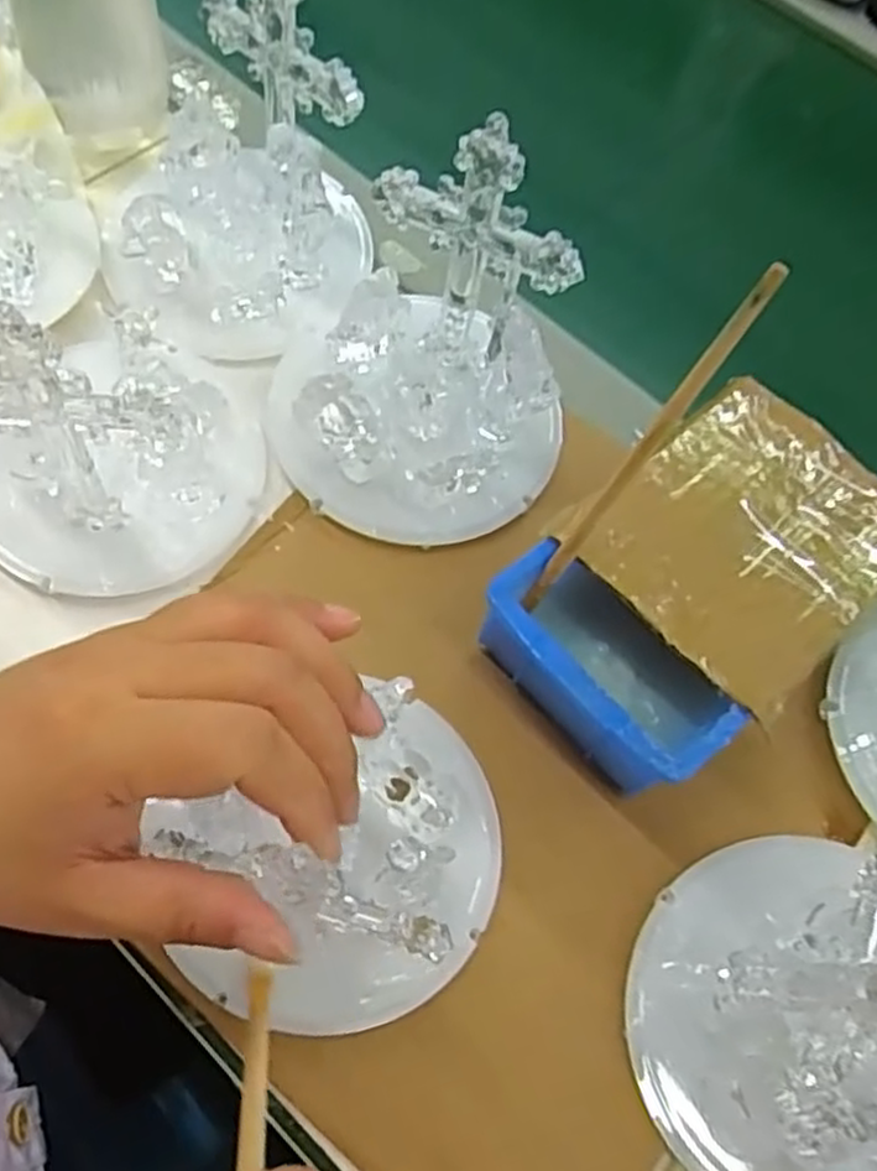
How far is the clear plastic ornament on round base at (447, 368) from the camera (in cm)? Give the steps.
Endpoints: (507, 120), (305, 500)
True size ≈ 17.1 cm
Apparent size = √((507 - 305)² + (500 - 120)²) = 430 px
Focal length ≈ 890 px
Depth = focal length · true size / apparent size = 890 · 17.1 / 430 = 35.4 cm
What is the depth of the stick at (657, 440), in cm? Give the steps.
Endpoints: (784, 265), (526, 607)
True size ≈ 14.0 cm
Apparent size = √((784 - 526)² + (607 - 265)²) = 428 px
Depth = focal length · true size / apparent size = 890 · 14.0 / 428 = 29.1 cm
